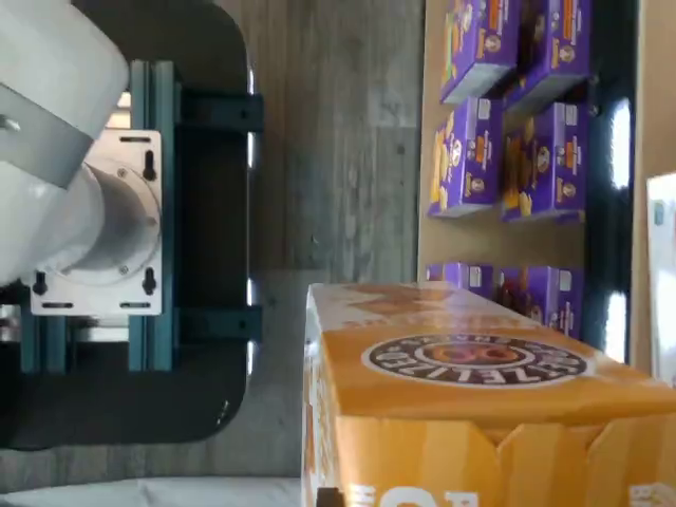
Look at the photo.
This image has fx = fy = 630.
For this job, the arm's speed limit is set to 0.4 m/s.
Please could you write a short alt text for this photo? An orange carton held near the camera, with purple boxes on the right and a robot base on the left.
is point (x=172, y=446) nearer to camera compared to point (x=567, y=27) no
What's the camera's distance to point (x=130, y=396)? approx. 71.5 centimetres
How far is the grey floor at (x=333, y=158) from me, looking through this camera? approx. 108.9 centimetres
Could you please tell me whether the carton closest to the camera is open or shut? It is shut.
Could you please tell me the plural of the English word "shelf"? Shelves
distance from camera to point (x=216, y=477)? approx. 104.6 centimetres
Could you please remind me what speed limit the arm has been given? 0.4 m/s
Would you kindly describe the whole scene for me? An orange carton with a round brown logo is close to the camera, with several purple boxes arranged on a brown surface behind it. On the left, a white and grey robot arm base is mounted on a metal plate over a dark platform. A grey wood-look floor shows between the two sides.
